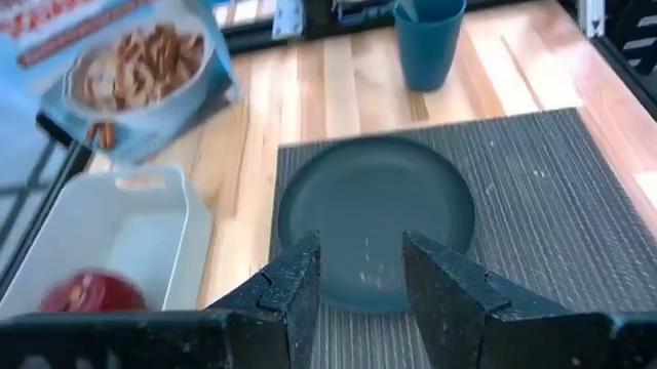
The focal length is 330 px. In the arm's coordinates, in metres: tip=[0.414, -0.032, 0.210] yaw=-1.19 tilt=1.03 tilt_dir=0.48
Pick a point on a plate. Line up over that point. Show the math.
Plate: pixel (375, 221)
Going straight down, the gripper lands: below the image
Error right in the image: about 0.001 m
Error up in the image: about 0.134 m
Image right, in the arm's axes = (cos(yaw), sin(yaw)) = (cos(-1.19), sin(-1.19)) = (0.372, -0.928)
Image up, in the arm's axes = (-sin(yaw), cos(yaw)) = (0.928, 0.372)
Move = error right * image right + error up * image up = 0.001 * (0.372, -0.928) + 0.134 * (0.928, 0.372) = (0.125, 0.049) m
Goal = tip + move = (0.414, -0.032) + (0.125, 0.049) = (0.539, 0.017) m
Length of the move = sqrt(0.125^2 + 0.049^2) = 0.134 m
Lined up before the move (within 0.02 m)? 0.134 >= 0.02, so no
